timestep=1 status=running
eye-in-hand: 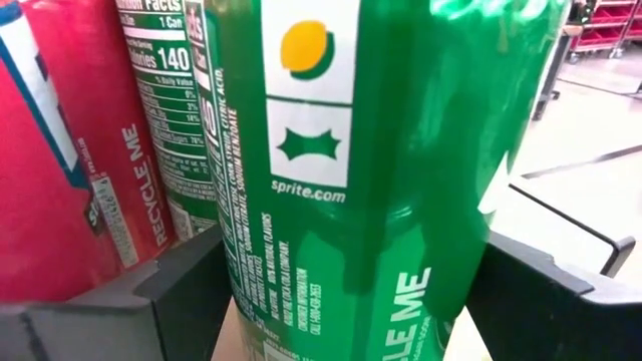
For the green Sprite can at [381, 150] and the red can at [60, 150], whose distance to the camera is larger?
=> the red can
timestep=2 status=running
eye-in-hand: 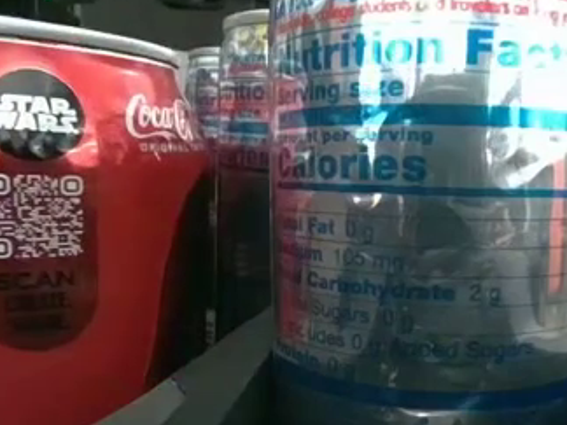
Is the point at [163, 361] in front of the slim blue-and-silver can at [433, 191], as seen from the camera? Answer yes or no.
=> no
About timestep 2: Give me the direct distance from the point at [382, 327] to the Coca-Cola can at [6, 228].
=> about 56 millimetres
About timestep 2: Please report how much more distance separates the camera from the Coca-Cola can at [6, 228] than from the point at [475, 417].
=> about 21 millimetres
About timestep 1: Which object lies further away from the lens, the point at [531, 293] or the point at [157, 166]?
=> the point at [157, 166]
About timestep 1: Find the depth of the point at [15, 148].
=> about 67 millimetres
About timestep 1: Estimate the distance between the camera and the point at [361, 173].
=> about 53 millimetres
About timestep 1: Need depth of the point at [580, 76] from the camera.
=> about 4321 millimetres
